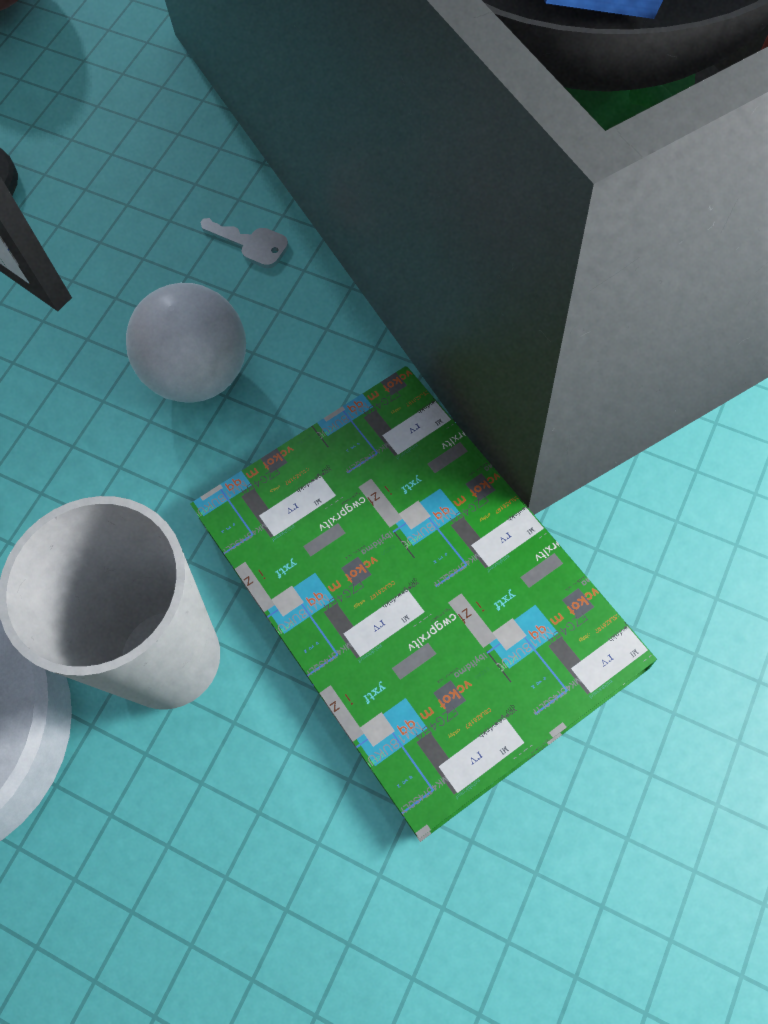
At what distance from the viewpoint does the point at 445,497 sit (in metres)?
0.433

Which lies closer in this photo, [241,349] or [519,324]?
[519,324]

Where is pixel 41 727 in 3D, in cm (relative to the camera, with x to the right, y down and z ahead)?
(-13.9, 8.7, 38.7)

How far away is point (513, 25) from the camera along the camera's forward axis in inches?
12.39

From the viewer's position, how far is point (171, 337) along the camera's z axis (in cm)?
43.3

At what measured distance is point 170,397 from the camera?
17.94 inches

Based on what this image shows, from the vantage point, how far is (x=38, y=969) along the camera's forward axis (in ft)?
1.250

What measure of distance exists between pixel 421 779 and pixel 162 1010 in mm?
134

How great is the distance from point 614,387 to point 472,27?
147 mm

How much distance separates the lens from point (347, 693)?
400 millimetres

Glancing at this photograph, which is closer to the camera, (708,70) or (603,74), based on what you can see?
(603,74)

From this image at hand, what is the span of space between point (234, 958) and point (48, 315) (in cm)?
33.1

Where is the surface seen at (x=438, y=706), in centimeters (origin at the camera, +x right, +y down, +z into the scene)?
(2.3, 8.0, 39.5)

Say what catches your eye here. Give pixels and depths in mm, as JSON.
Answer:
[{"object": "key", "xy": [253, 243], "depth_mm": 515}, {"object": "cup", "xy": [110, 603], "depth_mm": 405}]

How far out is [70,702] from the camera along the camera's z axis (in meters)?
0.419

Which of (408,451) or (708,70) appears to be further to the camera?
(708,70)

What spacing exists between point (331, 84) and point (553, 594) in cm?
22.8

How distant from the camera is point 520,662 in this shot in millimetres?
401
